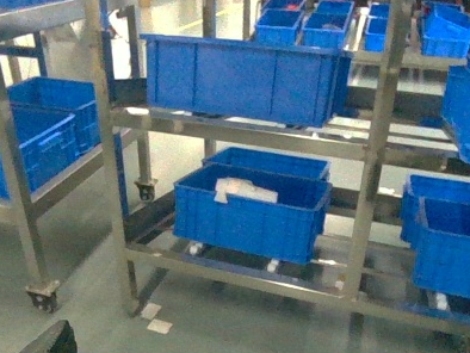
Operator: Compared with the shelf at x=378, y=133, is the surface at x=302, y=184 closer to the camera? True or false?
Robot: false
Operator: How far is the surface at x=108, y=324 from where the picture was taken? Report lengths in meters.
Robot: 1.49
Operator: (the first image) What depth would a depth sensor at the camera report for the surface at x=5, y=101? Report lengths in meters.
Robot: 1.22
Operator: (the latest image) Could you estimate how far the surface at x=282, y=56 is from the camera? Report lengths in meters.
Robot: 1.09
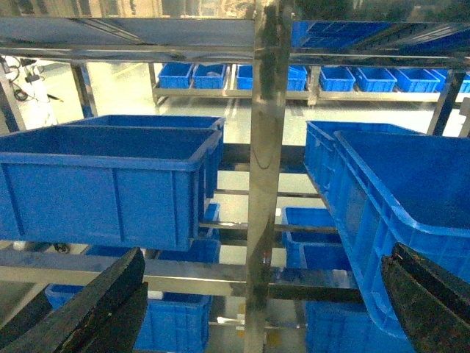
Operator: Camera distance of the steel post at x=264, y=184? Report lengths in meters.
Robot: 0.38
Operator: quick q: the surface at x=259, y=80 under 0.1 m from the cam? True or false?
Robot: false
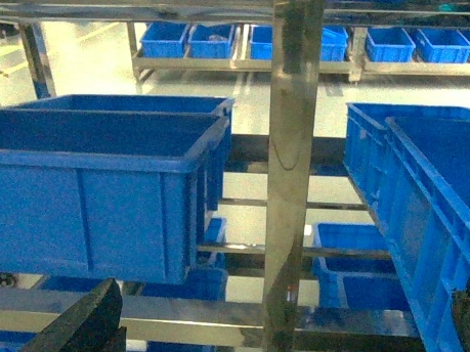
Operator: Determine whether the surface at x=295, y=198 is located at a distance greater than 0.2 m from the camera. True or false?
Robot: true
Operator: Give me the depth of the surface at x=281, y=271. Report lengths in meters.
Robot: 0.43
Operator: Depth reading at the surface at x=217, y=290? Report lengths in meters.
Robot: 0.97
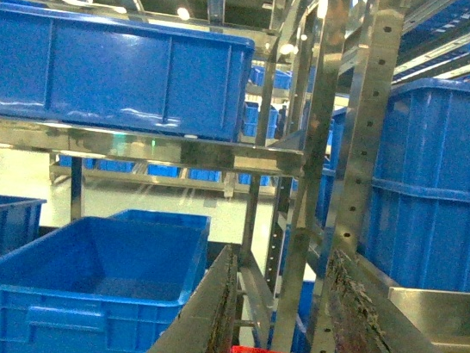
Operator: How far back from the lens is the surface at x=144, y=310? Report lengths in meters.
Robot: 0.50
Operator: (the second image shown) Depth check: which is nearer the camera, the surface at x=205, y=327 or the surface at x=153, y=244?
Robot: surface at x=153, y=244
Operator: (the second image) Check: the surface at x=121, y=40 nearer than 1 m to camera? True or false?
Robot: true
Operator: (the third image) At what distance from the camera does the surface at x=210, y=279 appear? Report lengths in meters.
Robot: 1.01
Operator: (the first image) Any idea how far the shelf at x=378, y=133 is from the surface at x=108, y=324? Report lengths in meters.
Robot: 1.02
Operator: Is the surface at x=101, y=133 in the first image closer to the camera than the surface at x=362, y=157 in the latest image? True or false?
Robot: false
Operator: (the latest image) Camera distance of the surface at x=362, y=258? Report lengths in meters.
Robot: 0.64
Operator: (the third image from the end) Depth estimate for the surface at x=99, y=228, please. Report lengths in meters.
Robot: 0.53
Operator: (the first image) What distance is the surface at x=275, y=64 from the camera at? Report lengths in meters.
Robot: 1.10
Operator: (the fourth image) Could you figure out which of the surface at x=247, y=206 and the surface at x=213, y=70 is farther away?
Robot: surface at x=247, y=206
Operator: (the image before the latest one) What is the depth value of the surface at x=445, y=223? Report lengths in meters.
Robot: 0.39
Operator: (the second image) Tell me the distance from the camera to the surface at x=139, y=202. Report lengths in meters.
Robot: 0.51
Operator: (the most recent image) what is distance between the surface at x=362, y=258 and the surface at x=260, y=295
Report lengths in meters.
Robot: 0.41
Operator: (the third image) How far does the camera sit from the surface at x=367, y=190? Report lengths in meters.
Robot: 0.80
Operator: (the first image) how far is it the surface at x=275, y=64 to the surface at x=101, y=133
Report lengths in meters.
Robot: 0.47
